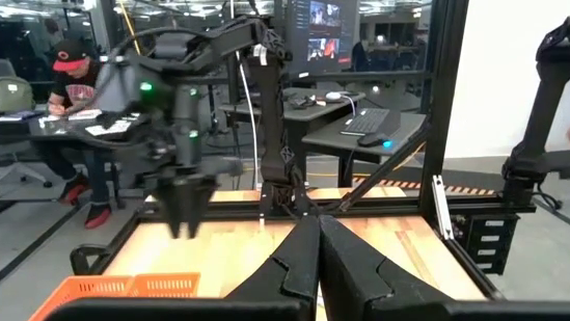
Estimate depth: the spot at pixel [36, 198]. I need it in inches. 112.9in
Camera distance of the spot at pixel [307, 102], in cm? 138.4cm
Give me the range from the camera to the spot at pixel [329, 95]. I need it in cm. 148.3cm
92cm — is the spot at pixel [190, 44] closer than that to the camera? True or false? true
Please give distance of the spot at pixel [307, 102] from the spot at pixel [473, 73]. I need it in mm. 2359mm
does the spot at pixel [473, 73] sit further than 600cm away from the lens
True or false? false
